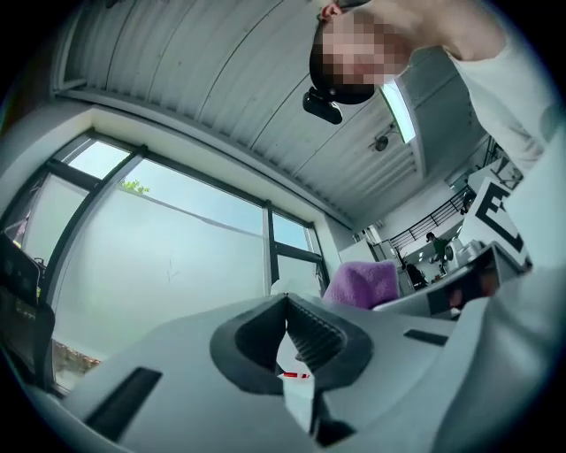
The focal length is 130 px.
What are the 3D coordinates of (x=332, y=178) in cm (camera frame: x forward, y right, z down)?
(197.8, 81.1, -76.8)

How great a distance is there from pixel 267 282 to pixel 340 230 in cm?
173.4

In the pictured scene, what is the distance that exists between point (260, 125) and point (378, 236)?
22.491 feet

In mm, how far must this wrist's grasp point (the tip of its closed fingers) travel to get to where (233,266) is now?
1130

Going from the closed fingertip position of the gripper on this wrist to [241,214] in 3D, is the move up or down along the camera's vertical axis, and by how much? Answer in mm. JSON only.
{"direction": "up", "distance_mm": 192}

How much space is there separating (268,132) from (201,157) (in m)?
0.825

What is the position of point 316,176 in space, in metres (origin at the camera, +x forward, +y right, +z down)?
(1.945, 0.525, -0.769)

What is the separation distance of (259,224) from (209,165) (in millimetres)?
912

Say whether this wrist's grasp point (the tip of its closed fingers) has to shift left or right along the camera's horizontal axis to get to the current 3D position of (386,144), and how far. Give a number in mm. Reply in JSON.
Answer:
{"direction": "right", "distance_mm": 1196}

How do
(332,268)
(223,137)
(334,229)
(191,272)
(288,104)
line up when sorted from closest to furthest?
(191,272), (288,104), (223,137), (332,268), (334,229)

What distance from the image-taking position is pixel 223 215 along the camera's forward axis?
4.392 ft

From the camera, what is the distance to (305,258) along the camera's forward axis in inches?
67.97

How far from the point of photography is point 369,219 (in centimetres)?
260.2

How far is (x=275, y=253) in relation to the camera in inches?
54.46

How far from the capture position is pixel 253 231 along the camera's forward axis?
1483 millimetres

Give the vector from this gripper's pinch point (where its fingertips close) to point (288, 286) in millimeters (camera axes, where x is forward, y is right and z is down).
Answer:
(464, 22, 219)

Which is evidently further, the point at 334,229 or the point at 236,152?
the point at 334,229

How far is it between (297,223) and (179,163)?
186.0 cm

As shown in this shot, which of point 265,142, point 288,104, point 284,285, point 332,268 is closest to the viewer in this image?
point 284,285

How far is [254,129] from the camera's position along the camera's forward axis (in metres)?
1.339

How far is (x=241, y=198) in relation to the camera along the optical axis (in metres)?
1.637

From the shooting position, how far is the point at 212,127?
1244 mm

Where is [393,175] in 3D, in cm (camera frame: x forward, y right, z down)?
(195.5, 205.1, -94.0)

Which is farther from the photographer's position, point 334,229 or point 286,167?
point 334,229

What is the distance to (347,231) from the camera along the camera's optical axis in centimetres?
260.1

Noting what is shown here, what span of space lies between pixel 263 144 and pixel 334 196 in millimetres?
1529

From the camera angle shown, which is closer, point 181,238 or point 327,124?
point 181,238
